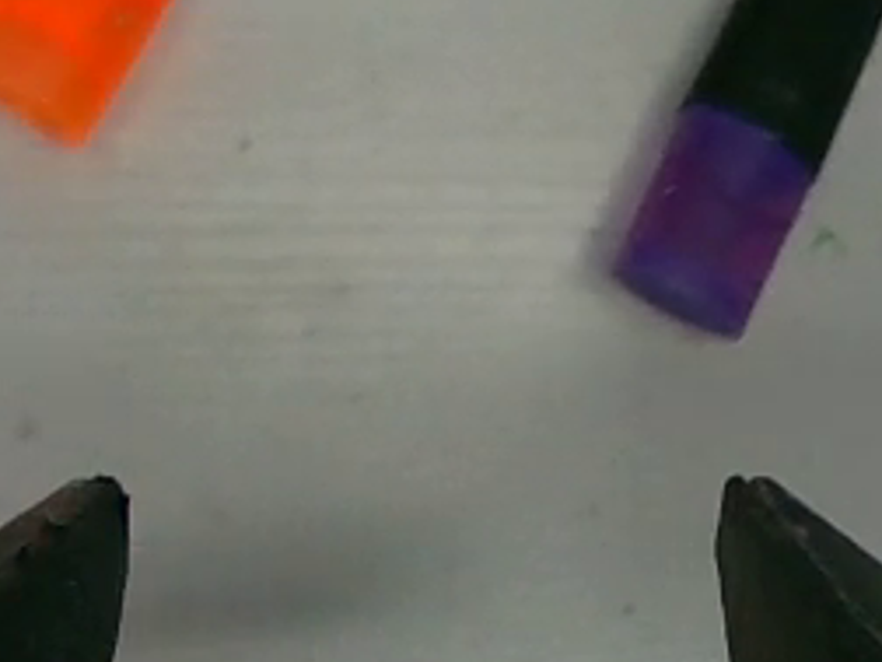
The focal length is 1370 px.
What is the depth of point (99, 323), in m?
0.21
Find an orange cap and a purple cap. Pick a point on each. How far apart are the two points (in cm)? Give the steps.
Orange cap: at (50, 22), depth ≈ 19.8 cm
Purple cap: at (719, 211), depth ≈ 22.6 cm
Difference across the image ≈ 10.4 cm
Depth difference = 22.6 − 19.8 = 2.8 cm
Distance = √(difference across the image² + depth difference²) = √(10.4² + 2.8²) = 10.8 cm
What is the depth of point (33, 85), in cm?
19.7
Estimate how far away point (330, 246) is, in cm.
22.2
